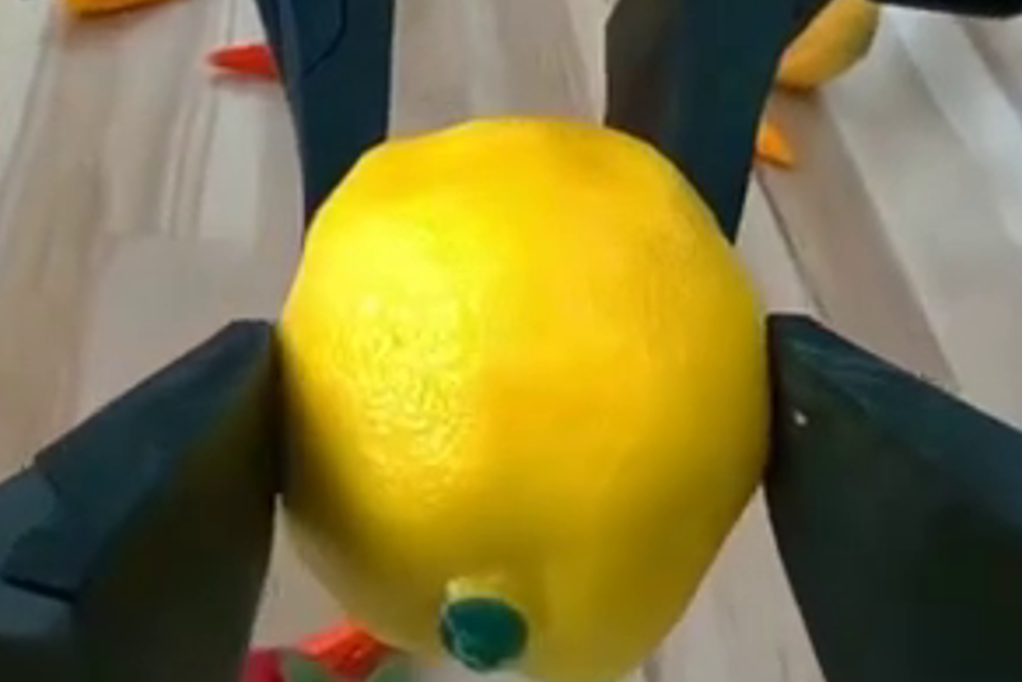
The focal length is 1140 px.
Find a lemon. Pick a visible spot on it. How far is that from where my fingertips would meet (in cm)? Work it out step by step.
Where the fingertips would meet: at (528, 379), depth ≈ 11.0 cm
Lemon: at (523, 330), depth ≈ 9.2 cm
Ahead = object depth − fingertip depth = 9.2 − 11.0 = -1.8 cm
Right of the fingertips ≈ -0.2 cm
Down from the fingertips ≈ -0.7 cm
Total distance = √(ahead² + right² + down²) = √((-1.8)² + (-0.2)² + (-0.7)²) = 1.9 cm
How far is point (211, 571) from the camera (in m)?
0.081
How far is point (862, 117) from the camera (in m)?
0.441
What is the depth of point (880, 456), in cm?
8.1
